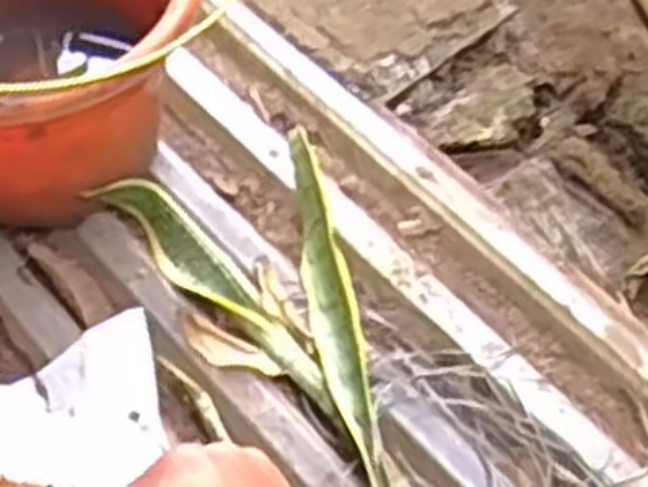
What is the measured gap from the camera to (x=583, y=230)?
1.043m

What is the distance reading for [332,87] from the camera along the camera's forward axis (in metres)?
1.082

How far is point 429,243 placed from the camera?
992mm

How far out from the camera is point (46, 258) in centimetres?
96.8

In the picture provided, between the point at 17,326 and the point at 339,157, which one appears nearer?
the point at 17,326

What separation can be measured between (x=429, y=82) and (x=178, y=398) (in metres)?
0.414

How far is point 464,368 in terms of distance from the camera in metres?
0.907

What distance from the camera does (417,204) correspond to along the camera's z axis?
100.6 cm

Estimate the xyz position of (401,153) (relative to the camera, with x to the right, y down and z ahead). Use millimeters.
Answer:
(68, -78, 1037)

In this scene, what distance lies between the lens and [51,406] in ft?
2.762

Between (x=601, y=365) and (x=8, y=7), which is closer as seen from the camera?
(x=601, y=365)

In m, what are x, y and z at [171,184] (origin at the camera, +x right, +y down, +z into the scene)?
(-0.130, -0.050, 1.012)

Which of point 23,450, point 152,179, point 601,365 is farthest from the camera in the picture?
point 152,179

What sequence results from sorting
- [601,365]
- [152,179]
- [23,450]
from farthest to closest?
[152,179]
[601,365]
[23,450]

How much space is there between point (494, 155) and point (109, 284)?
14.73 inches

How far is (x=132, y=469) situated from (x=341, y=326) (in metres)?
0.194

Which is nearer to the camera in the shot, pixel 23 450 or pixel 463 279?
pixel 23 450

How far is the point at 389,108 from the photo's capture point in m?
1.097

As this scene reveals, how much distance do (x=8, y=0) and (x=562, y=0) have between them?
21.17 inches

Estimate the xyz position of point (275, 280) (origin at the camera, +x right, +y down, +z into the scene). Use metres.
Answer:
(-0.038, 0.030, 0.945)

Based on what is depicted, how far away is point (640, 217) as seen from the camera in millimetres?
1062

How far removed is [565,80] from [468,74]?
0.311 ft

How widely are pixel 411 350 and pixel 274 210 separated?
0.595 ft
